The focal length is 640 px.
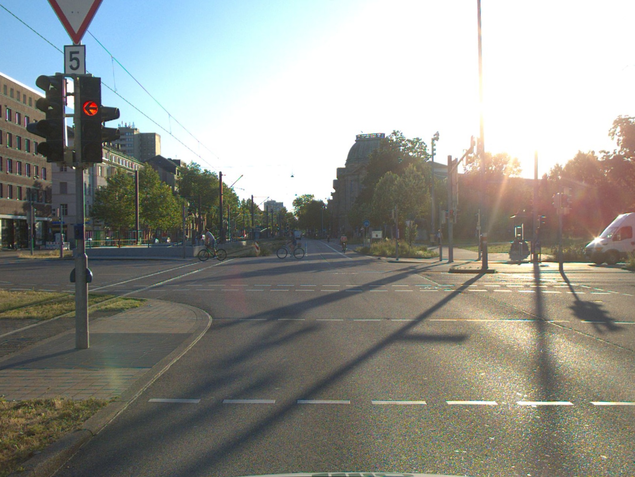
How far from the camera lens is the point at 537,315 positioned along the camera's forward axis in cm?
1244

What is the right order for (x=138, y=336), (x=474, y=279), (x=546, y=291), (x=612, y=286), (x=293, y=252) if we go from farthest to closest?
(x=293, y=252), (x=474, y=279), (x=612, y=286), (x=546, y=291), (x=138, y=336)

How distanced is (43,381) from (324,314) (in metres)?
6.54

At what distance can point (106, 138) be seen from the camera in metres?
8.64

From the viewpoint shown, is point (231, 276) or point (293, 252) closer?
point (231, 276)

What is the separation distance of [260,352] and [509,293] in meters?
10.4

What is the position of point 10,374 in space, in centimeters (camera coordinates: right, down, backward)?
(-340, 143, -717)

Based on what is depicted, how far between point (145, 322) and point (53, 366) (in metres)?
3.74

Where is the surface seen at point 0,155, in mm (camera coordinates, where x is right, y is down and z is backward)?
(-38681, -9627, -78861)

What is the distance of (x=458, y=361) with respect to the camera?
7.87 m

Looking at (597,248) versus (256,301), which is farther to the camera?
(597,248)

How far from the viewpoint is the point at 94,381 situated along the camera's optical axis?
6.76m

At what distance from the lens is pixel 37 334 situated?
33.3 feet

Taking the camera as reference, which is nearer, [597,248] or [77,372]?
[77,372]

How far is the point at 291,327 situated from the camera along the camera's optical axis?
35.2ft

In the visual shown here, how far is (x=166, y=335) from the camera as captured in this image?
9.83 metres

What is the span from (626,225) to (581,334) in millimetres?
27704

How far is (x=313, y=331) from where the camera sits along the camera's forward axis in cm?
1034

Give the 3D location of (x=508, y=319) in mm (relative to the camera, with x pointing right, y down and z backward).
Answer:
(3561, 1434, -11915)

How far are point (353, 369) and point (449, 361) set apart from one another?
1.30 m

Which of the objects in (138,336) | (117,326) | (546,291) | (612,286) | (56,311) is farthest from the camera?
(612,286)

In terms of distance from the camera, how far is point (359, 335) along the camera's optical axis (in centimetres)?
995

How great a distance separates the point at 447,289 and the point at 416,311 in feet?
18.1
